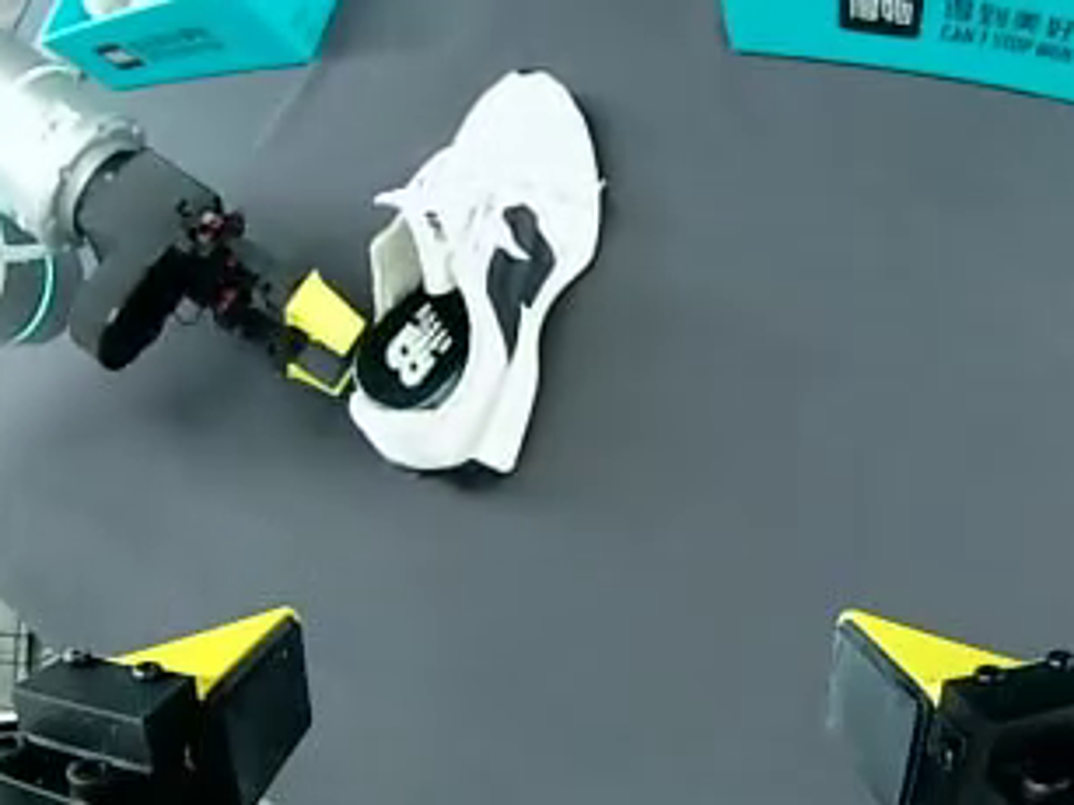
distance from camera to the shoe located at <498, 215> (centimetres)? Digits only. 44.6
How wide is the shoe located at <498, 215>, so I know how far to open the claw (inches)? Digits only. 5.1
